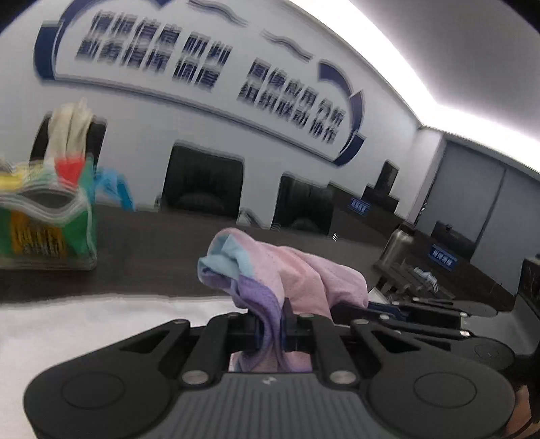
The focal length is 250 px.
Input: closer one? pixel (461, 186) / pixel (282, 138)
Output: Pixel (282, 138)
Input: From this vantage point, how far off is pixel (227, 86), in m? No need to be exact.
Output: 2.1 meters
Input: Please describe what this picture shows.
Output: A black gripper is positioned at a crumpled, pale pinkish cloth with bluish parts above a white surface, with dark chairs and a white wall bearing blue lettering in the background.
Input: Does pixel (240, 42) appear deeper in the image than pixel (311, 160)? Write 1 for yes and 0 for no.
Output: 0
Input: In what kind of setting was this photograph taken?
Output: An indoor room with chairs
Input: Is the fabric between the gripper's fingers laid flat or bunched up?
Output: The fabric is bunched up.
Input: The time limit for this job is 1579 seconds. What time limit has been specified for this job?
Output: 1579 seconds
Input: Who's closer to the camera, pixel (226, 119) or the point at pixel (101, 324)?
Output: The point at pixel (101, 324)
